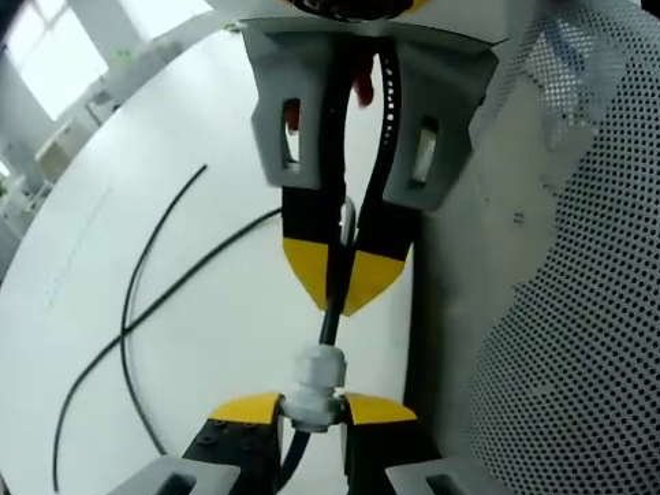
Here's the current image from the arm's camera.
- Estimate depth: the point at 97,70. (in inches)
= 75.0
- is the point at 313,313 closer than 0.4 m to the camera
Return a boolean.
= True
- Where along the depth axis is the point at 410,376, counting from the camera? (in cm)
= 18.7
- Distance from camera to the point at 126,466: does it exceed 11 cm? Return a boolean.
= True
